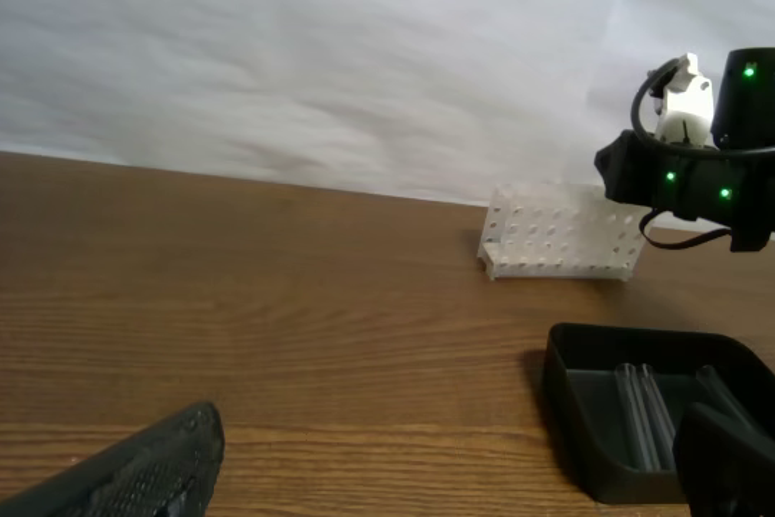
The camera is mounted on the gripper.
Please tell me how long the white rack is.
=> Probably 0.169 metres.
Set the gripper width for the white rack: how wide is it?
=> About 0.102 metres, judging by the image.
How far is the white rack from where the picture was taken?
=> 0.495 metres or so.
